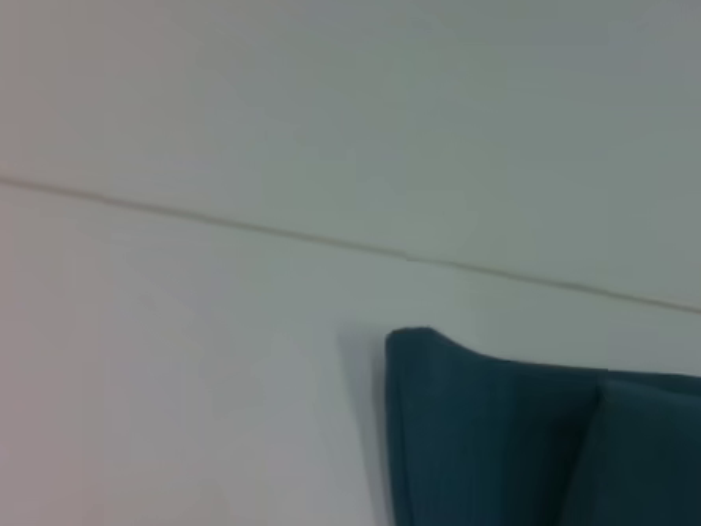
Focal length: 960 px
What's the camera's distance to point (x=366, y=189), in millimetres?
~324 millimetres

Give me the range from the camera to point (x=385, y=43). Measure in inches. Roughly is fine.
~15 inches

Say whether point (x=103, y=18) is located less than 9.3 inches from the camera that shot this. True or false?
false

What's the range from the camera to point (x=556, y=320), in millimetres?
~304 millimetres

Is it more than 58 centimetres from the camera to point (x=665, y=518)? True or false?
false

